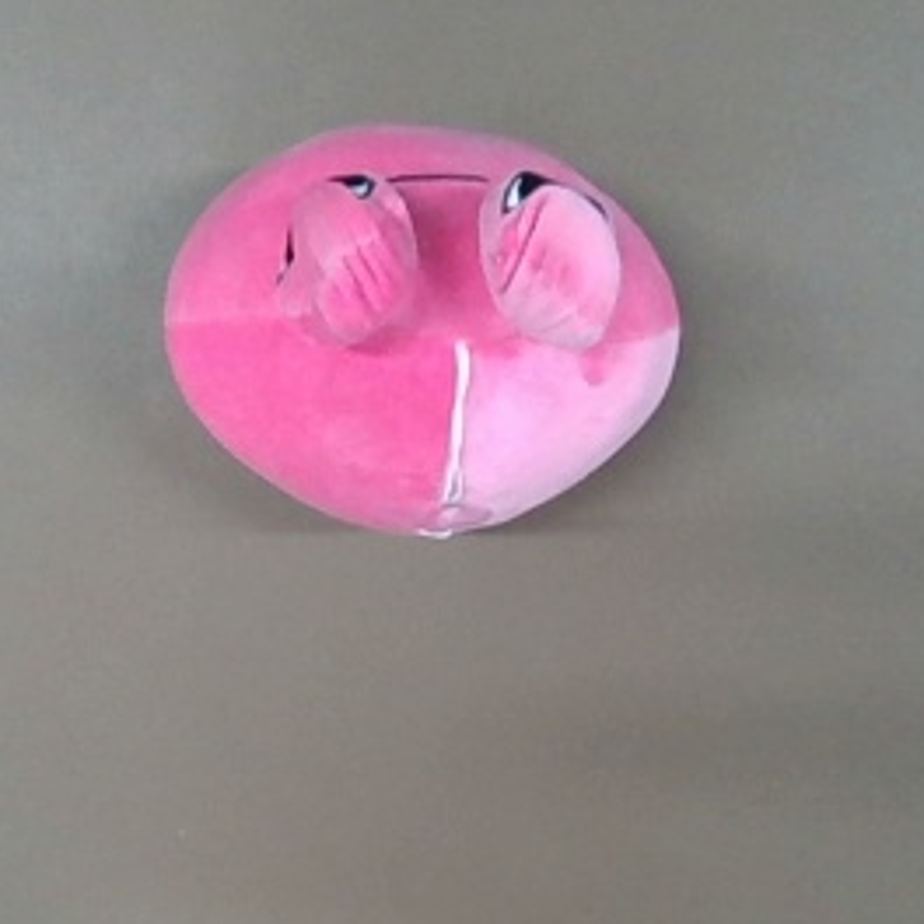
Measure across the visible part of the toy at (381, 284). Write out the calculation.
True span ~ 15.9 cm
Edge pixels: (261, 165), (578, 481)
Apparent span = sqrt((578 - 261)**2 + (481 - 165)**2) = 448 px
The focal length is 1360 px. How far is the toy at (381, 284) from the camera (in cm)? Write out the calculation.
Depth = focal length * true span / apparent span = 1360 * 15.9 / 448 = 48.3 cm
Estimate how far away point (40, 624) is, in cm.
61.7
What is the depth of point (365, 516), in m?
0.509
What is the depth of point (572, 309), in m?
0.426
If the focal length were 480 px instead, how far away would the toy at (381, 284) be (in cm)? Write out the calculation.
Depth = focal length * true span / apparent span = 480 * 15.9 / 448 = 17.0 cm
